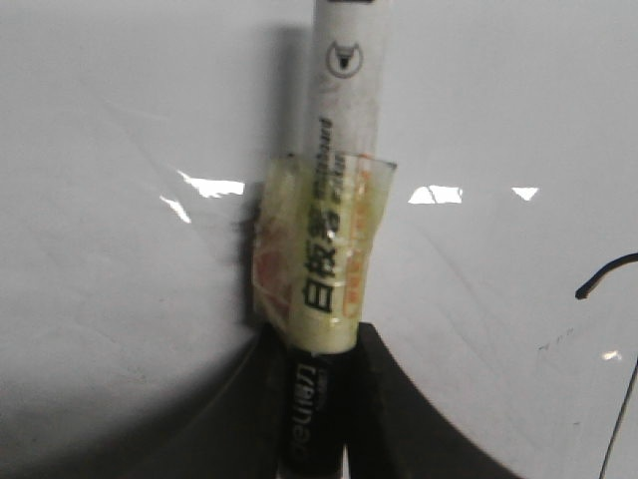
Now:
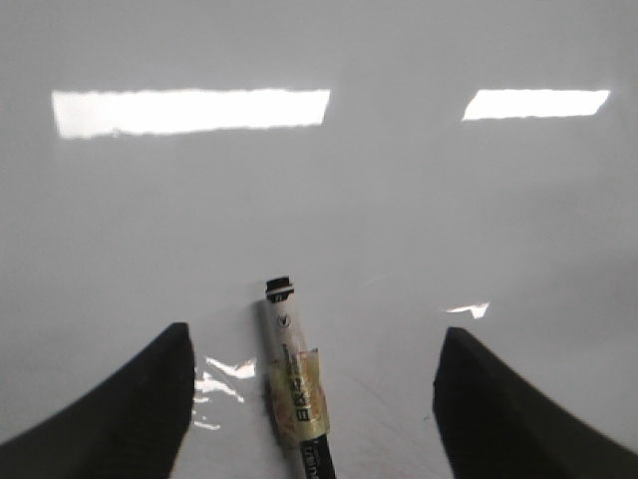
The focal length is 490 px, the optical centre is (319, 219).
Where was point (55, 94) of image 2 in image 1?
out of view
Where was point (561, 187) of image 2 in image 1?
out of view
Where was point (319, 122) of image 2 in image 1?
out of view
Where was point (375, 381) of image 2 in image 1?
[474, 259]
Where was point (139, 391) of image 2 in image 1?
on the gripper
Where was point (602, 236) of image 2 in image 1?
out of view
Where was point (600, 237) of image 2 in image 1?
out of view
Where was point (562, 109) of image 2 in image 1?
out of view
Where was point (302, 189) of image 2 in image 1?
out of view
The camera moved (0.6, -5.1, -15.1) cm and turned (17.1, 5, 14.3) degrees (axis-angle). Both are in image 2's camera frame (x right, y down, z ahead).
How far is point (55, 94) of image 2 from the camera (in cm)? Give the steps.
In image 1: out of view, so can't triangulate
Depth by eye ≈ 24.4 cm
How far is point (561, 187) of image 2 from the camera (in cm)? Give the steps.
In image 1: out of view, so can't triangulate
Depth by eye ≈ 37.9 cm
